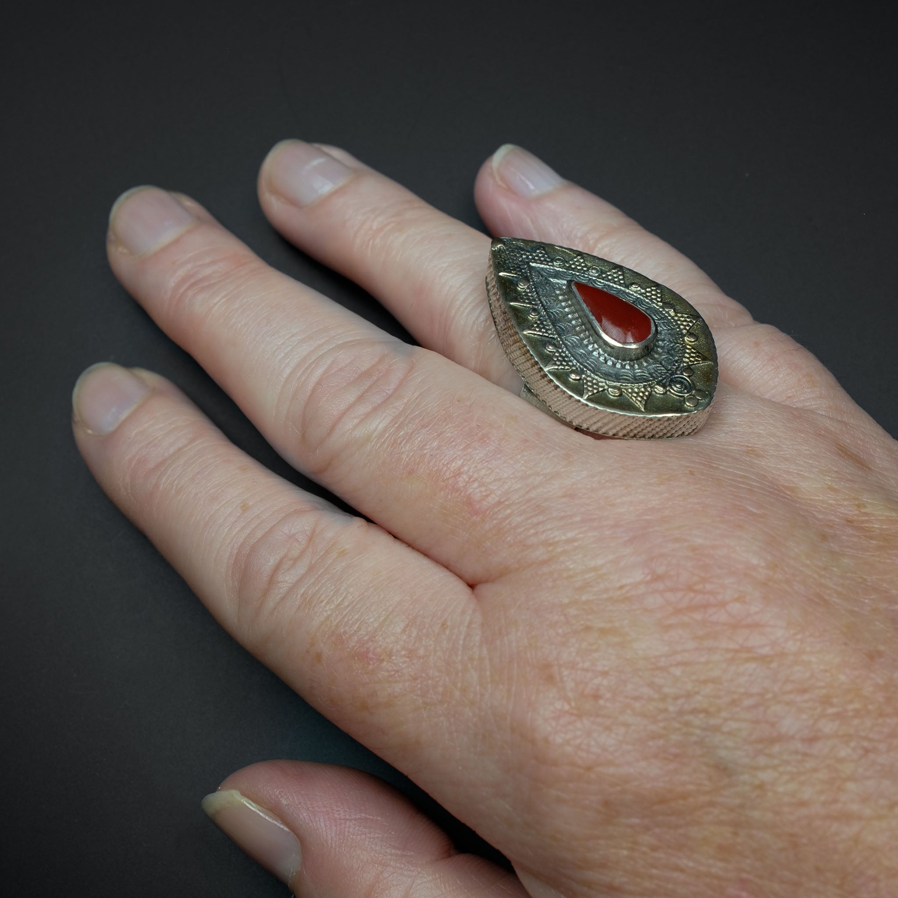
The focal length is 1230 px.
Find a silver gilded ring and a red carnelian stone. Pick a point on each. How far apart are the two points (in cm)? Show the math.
Silver gilded ring: pixel (600, 341), depth ≈ 16.9 cm
Red carnelian stone: pixel (615, 315), depth ≈ 17.1 cm
Difference in the image plane ≈ 0.4 cm
Depth difference = 17.1 − 16.9 = 0.2 cm
Straight-line distance = √(difference in the image plane² + depth difference²) = √(0.4² + 0.2²) = 0.4 cm
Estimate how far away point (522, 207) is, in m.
0.220
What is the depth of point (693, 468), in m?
0.168
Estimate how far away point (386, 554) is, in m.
0.171
